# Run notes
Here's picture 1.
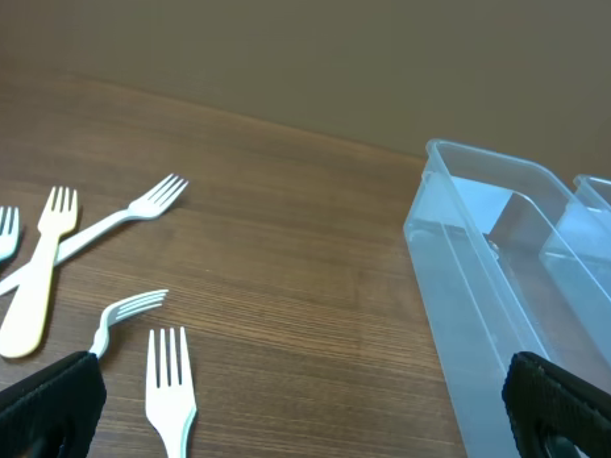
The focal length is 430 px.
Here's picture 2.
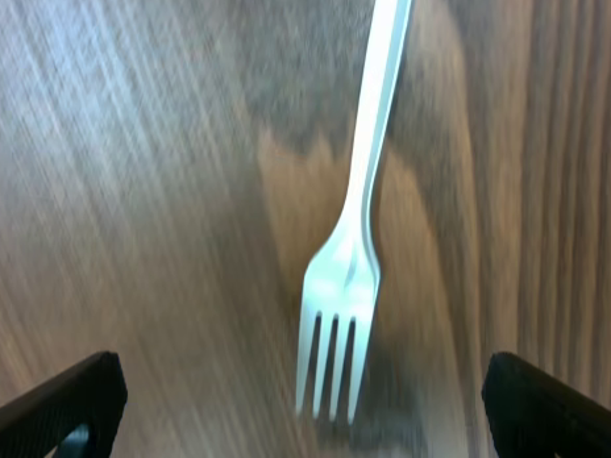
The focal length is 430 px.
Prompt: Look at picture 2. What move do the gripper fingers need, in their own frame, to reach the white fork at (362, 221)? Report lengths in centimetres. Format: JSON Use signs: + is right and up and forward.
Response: {"right_cm": 2.0, "up_cm": 0.6, "forward_cm": 6.5}

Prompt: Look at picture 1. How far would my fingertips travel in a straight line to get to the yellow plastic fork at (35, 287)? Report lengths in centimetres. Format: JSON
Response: {"value_cm": 25.2}

